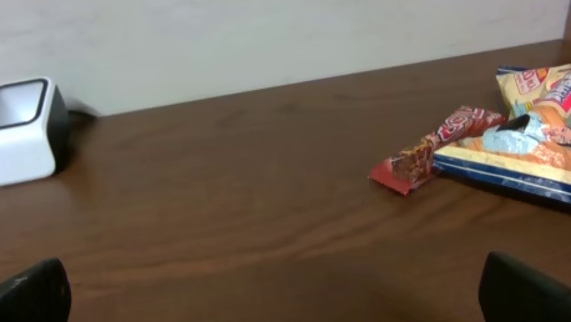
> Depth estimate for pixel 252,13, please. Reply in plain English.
The depth is 533 mm.
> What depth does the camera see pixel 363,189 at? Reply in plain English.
Looks like 382 mm.
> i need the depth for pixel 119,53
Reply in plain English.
About 535 mm from the camera.
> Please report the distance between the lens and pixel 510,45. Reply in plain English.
Roughly 619 mm from the viewpoint.
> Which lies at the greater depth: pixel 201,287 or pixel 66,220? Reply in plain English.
The more distant is pixel 66,220.
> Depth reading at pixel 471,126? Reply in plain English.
About 404 mm.
